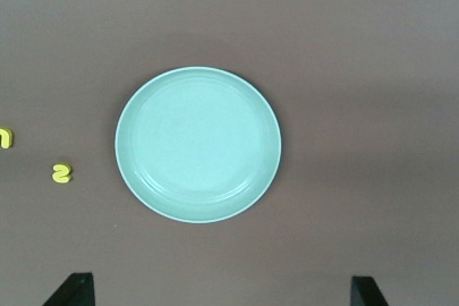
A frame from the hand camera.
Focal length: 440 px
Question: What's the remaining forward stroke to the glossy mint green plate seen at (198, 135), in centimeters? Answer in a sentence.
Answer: Depth-wise, along the approach, the glossy mint green plate seen at (198, 135) lies in front of the fingers by 38.4 centimeters.

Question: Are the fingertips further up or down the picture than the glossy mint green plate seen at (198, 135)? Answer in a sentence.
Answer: In the picture, the fingertips appear further down.

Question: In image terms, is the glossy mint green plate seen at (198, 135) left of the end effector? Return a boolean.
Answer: True

